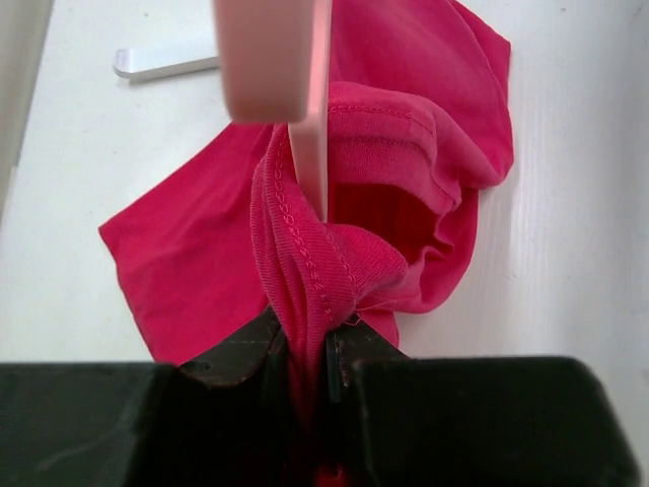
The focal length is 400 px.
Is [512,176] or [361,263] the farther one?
[512,176]

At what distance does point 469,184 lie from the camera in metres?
0.298

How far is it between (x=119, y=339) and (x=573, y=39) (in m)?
0.515

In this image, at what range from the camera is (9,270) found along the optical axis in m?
0.493

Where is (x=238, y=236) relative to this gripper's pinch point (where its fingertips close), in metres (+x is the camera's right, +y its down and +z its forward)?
(-0.079, -0.028, 0.232)

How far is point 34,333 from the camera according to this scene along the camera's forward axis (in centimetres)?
46.4

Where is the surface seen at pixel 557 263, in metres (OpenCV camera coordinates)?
(0.178, 0.011, 0.304)

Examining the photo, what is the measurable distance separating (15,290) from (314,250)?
54.8cm

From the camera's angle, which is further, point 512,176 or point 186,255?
point 186,255

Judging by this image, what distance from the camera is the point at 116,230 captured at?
441 mm

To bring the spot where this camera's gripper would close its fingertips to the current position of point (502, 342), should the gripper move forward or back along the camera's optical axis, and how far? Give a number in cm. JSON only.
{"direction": "forward", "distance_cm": 15.9}

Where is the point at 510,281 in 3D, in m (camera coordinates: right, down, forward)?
(0.145, 0.026, 0.313)

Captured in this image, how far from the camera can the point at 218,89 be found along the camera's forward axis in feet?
1.406

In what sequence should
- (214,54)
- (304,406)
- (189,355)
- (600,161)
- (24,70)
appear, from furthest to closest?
(24,70), (214,54), (189,355), (600,161), (304,406)

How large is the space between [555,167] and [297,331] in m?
0.302

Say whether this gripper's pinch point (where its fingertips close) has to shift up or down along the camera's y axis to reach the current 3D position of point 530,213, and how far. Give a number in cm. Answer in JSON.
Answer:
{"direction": "up", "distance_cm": 4.5}

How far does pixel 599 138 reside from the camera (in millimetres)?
307

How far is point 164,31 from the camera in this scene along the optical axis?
466 mm

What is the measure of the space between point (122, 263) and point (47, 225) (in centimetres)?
14.0

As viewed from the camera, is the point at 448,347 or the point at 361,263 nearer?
the point at 361,263

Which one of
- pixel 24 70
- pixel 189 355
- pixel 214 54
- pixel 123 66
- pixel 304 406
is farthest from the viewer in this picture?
pixel 24 70

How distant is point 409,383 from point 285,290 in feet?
0.215

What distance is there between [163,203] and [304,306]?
37.9 cm

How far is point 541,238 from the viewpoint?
12.20 inches

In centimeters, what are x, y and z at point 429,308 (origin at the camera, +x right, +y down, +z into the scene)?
(7.9, 4.6, 30.7)

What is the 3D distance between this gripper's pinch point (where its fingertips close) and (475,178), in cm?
19.2

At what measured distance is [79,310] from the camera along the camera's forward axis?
44.7 centimetres
